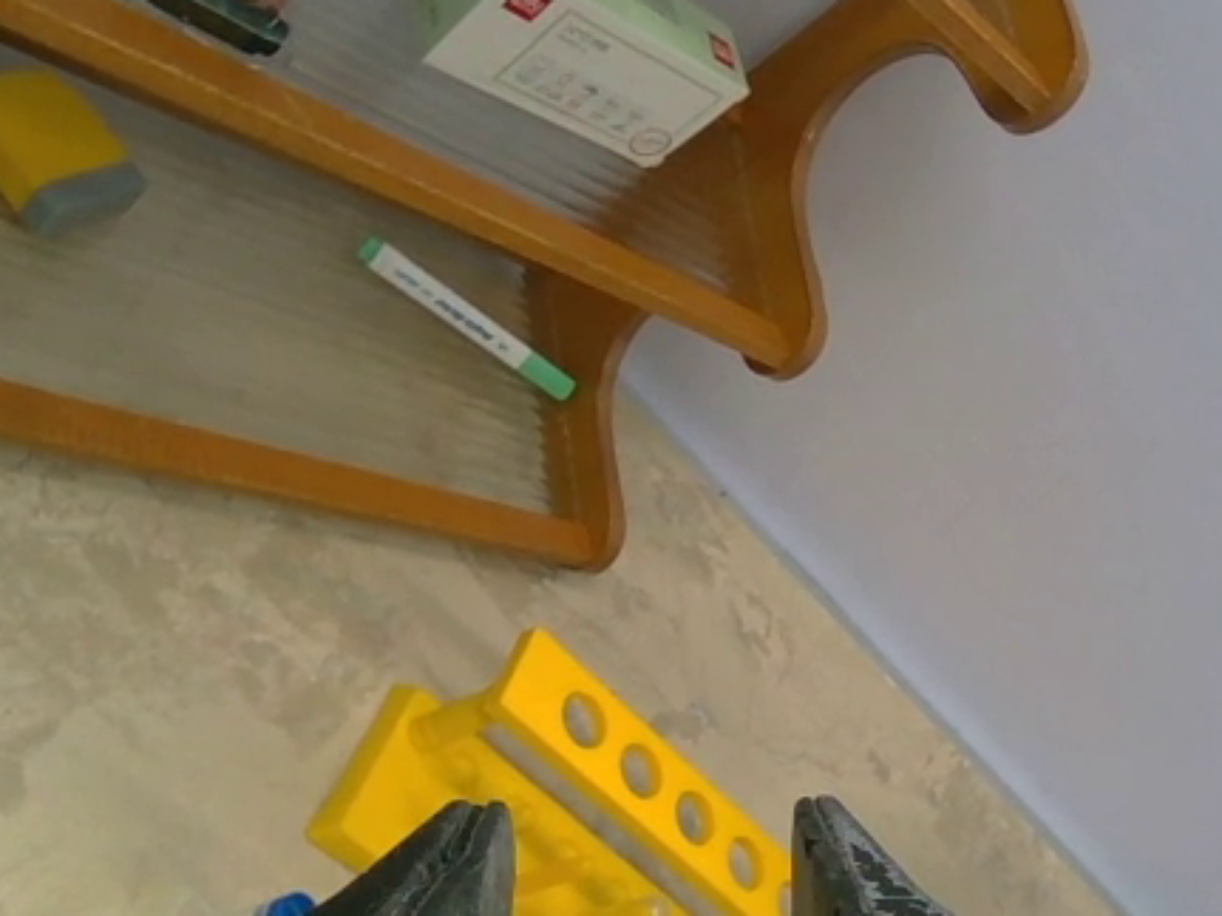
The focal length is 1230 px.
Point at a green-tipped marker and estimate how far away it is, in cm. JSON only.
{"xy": [381, 256], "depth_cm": 54.1}
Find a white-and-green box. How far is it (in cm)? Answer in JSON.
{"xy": [565, 29], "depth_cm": 40.7}
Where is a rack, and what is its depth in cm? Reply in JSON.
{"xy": [355, 148], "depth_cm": 37.1}
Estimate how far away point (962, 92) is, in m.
0.55
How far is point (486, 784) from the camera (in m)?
0.48
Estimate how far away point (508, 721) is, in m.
0.44
